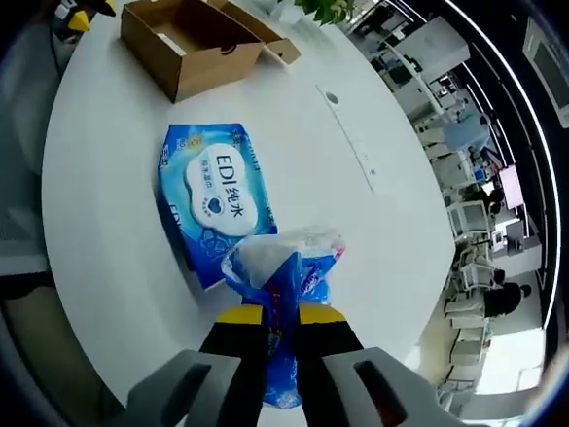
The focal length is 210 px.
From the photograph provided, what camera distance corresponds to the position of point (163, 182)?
0.19 meters

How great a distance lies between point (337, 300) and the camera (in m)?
0.30

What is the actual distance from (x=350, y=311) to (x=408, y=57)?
5.25m

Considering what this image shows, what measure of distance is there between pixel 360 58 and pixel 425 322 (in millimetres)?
1110

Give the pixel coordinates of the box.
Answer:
(195, 36)

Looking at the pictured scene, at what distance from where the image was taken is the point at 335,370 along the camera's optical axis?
0.172 feet

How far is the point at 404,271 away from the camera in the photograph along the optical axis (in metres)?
0.42

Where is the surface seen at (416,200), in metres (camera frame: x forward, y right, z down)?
(0.543, 0.412, -0.039)

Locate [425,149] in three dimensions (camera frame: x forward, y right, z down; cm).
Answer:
(212.2, 184.4, -83.4)

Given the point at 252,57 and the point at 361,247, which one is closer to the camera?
the point at 252,57

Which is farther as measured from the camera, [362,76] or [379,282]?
[362,76]

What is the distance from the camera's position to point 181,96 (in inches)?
9.40

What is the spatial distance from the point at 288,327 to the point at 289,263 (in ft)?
0.12

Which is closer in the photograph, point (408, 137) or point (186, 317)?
point (186, 317)

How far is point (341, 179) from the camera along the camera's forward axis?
37.3 centimetres

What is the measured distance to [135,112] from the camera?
20.9cm

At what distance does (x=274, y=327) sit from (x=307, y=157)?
11.65 inches

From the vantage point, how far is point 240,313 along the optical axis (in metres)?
0.09
